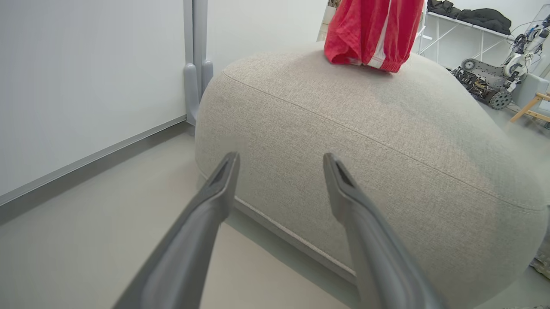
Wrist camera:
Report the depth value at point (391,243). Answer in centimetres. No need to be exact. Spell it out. six centimetres
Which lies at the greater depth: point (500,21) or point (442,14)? point (442,14)
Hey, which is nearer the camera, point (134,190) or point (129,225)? point (129,225)
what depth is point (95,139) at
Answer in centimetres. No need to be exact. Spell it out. forty-five centimetres
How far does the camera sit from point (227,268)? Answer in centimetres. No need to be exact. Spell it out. forty-one centimetres
